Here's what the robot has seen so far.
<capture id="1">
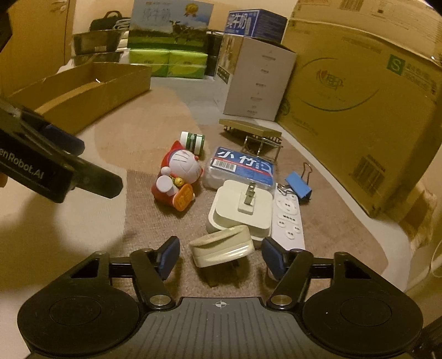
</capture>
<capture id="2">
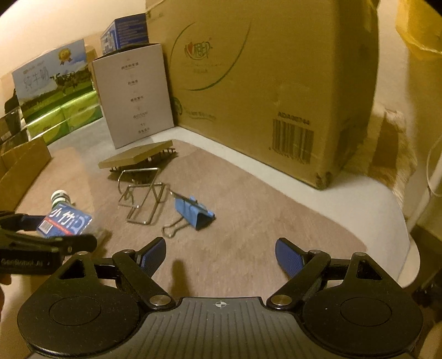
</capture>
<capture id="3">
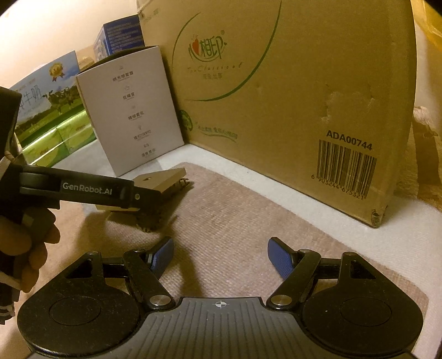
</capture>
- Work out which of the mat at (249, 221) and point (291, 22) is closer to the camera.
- Point (291, 22).
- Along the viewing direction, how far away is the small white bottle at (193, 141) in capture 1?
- 27.3 centimeters.
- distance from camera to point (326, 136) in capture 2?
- 18.8 centimeters.
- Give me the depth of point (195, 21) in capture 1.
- 53.2 centimeters.
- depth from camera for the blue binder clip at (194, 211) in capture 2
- 19.5 centimeters.
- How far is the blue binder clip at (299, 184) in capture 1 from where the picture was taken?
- 26.6 centimeters.
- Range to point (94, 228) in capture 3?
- 22.5 centimeters.
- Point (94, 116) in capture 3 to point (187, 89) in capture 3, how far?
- 14.4 centimeters.
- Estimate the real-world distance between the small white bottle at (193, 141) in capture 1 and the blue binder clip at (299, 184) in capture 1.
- 15.5 centimeters.
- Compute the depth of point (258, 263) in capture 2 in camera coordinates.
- 16.6 centimeters.
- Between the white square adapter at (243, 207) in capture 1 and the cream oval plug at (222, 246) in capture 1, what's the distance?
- 5.6 centimeters.
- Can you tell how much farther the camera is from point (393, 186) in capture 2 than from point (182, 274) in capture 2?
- 5.2 centimeters.
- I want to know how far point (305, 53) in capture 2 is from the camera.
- 15.2 centimeters.
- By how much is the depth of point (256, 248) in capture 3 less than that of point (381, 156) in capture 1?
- 7.4 centimeters.
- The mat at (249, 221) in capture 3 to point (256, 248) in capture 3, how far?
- 3.3 centimeters.
